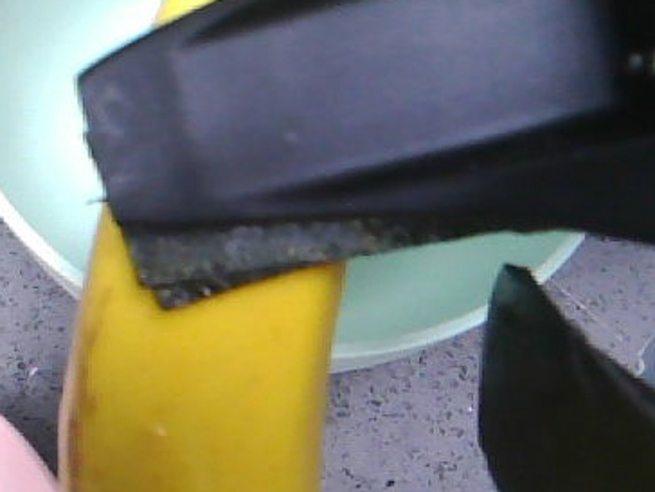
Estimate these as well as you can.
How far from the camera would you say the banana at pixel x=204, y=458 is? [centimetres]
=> approx. 11.5 centimetres
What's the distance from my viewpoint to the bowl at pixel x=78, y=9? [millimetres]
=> approx. 301 millimetres
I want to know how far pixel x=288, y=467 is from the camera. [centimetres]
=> approx. 12.0 centimetres
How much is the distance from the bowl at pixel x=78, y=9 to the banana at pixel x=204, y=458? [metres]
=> approx. 0.228 metres
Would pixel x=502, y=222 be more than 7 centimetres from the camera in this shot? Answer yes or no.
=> yes
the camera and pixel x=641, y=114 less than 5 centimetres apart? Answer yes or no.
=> no
